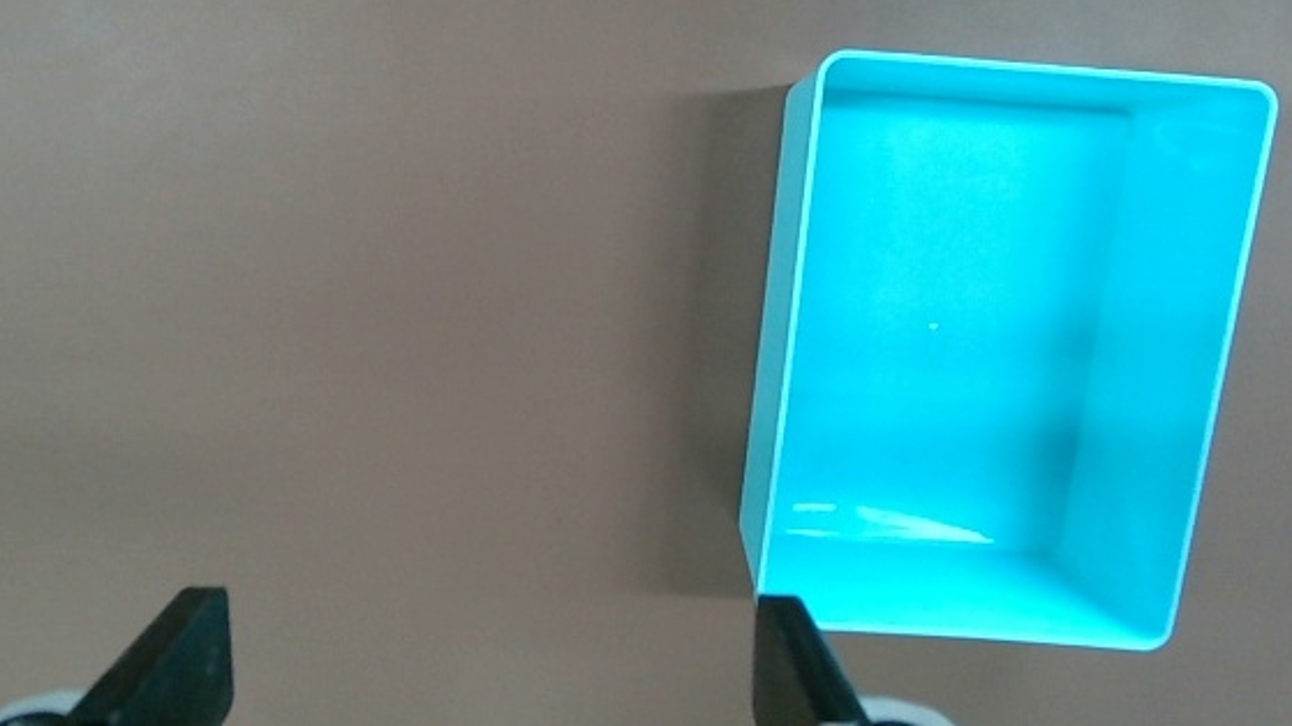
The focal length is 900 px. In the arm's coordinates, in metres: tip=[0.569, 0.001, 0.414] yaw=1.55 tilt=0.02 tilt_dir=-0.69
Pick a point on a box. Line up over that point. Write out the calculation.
Box: at (784, 308)
Going straight down, the gripper lands at: (543, 295)
Error right in the image ≈ 0.135 m
Error up in the image ≈ 0.001 m
Image right, in the arm's axes = (cos(yaw), sin(yaw)) = (cos(1.55), sin(1.55)) = (0.021, 1.000)
Image up, in the arm's axes = (-sin(yaw), cos(yaw)) = (-1.000, 0.021)
Move = error right × image right + error up × image up = 0.135 × (0.021, 1.000) + 0.001 × (-1.000, 0.021) = (0.002, 0.135) m
Target = tip + move = (0.569, 0.001) + (0.002, 0.135) = (0.571, 0.136) m
Distance to move = √(0.002² + 0.135²) = 0.135 m
Lined up already (within 0.02 m)? 0.135 ≥ 0.02, so no
